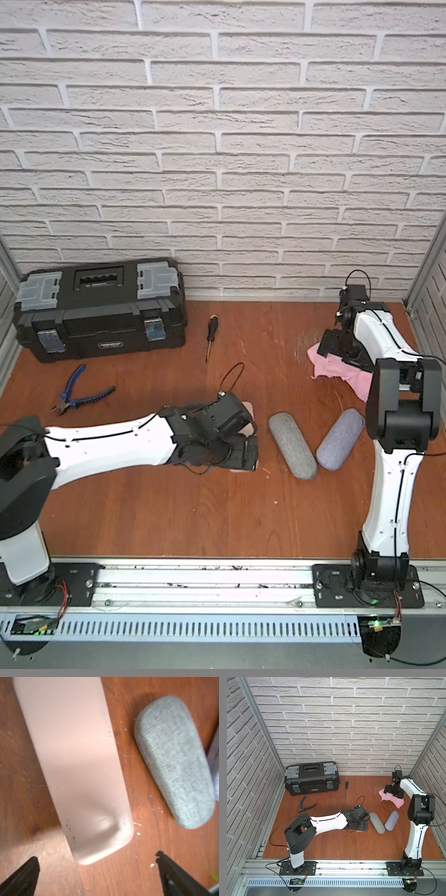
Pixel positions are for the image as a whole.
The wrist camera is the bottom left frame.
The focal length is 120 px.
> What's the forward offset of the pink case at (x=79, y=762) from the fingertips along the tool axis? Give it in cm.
3.5
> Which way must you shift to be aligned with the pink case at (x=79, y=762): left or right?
left
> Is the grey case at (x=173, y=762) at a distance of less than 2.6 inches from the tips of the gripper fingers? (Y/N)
N
